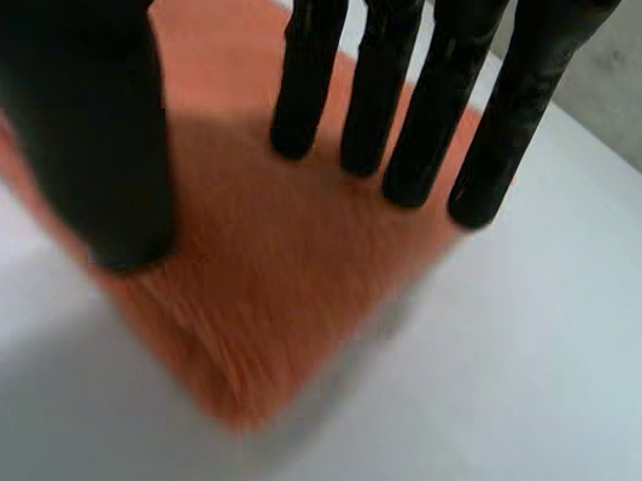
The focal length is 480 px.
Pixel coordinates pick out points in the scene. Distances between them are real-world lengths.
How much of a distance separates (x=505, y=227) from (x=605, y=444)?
0.396ft

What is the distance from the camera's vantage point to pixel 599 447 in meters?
0.189

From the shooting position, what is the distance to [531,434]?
0.177 metres

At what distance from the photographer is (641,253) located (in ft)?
1.172

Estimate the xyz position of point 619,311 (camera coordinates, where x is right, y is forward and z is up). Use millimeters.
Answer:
(172, 273, -41)

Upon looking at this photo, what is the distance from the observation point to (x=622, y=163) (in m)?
0.548

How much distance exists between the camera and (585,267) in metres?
0.290

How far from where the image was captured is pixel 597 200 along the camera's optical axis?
0.391 meters

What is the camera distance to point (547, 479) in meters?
0.167

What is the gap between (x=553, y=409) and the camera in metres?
0.192

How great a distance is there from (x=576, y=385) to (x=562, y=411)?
0.021m

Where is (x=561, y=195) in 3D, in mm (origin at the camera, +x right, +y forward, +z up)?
(179, 354, 33)

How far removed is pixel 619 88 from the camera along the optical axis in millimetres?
547

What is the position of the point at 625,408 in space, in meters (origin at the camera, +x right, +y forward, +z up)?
(0.138, 0.214, -0.076)

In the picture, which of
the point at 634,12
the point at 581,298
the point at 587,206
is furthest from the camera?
the point at 634,12

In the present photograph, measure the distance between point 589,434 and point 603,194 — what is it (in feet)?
0.944

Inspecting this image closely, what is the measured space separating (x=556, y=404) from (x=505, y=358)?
0.089 ft

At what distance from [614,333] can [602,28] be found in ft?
1.434

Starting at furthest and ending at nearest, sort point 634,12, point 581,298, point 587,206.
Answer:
point 634,12
point 587,206
point 581,298

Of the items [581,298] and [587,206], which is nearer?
[581,298]

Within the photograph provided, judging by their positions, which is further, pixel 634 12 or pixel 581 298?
pixel 634 12
